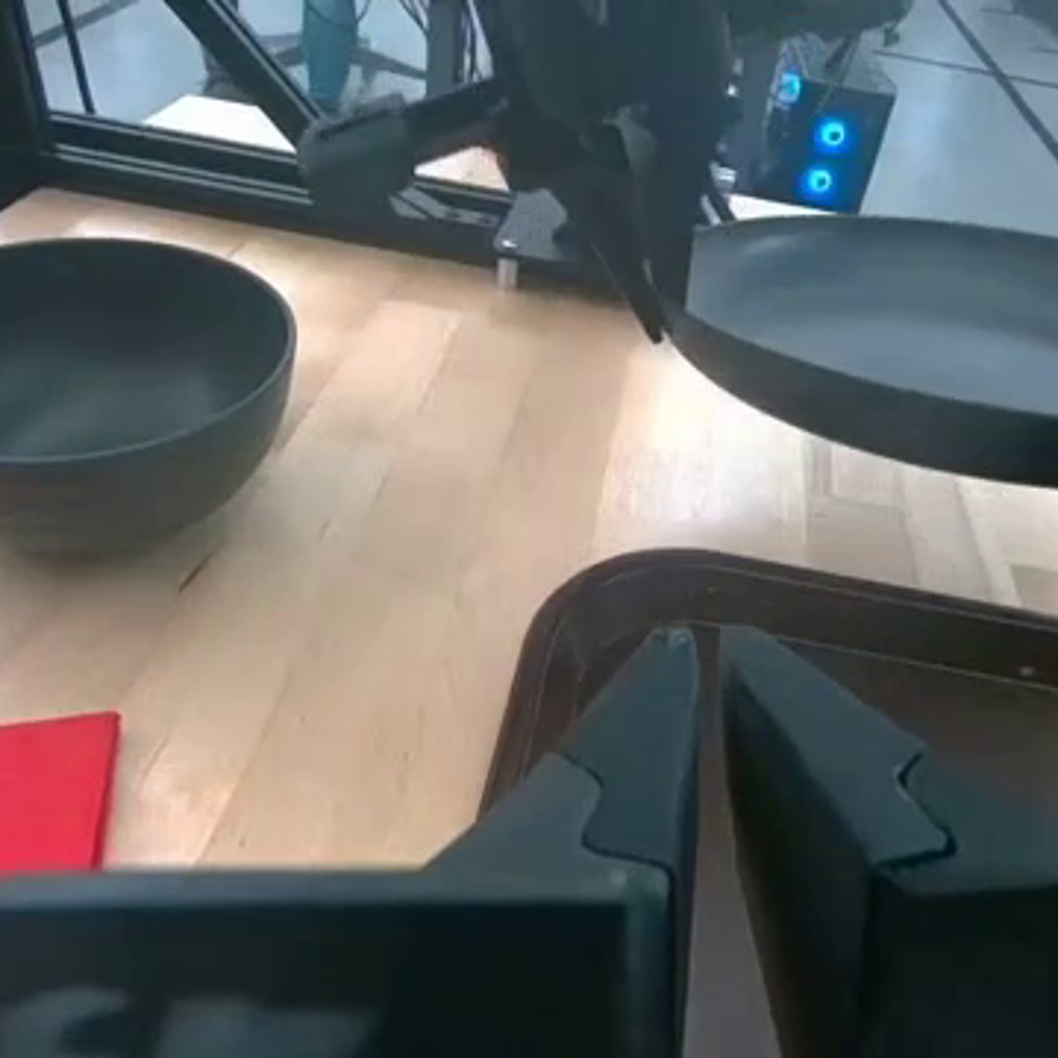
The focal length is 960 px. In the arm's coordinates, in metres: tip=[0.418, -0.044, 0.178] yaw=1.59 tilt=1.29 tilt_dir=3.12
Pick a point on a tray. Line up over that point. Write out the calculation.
Tray: pixel (950, 662)
Spot straight below the gripper: below the picture
Gap right in the picture ≈ 0.146 m
Gap up in the picture ≈ 0.197 m
Picture right, in the arm's axes = (cos(yaw), sin(yaw)) = (cos(1.59), sin(1.59)) = (-0.019, 1.000)
Picture up, in the arm's axes = (-sin(yaw), cos(yaw)) = (-1.000, -0.019)
Move = gap right × picture right + gap up × picture up = 0.146 × (-0.019, 1.000) + 0.197 × (-1.000, -0.019) = (-0.200, 0.142) m
Goal = tip + move = (0.418, -0.044) + (-0.200, 0.142) = (0.218, 0.098) m
Length of the move = √((-0.200)² + 0.142²) = 0.245 m
Lined up already (within 0.02 m)? 0.245 ≥ 0.02, so no
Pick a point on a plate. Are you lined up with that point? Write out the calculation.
Plate: pixel (1024, 351)
Spot straight below the gripper: below the picture
Gap right in the picture ≈ 0.157 m
Gap up in the picture ≈ 0.267 m
Picture right, in the arm's axes = (cos(yaw), sin(yaw)) = (cos(1.59), sin(1.59)) = (-0.019, 1.000)
Picture up, in the arm's axes = (-sin(yaw), cos(yaw)) = (-1.000, -0.019)
Move = gap right × picture right + gap up × picture up = 0.157 × (-0.019, 1.000) + 0.267 × (-1.000, -0.019) = (-0.270, 0.152) m
Goal = tip + move = (0.418, -0.044) + (-0.270, 0.152) = (0.148, 0.108) m
Length of the move = √((-0.270)² + 0.152²) = 0.310 m
Lined up (within 0.02 m)? 0.310 ≥ 0.02, so no
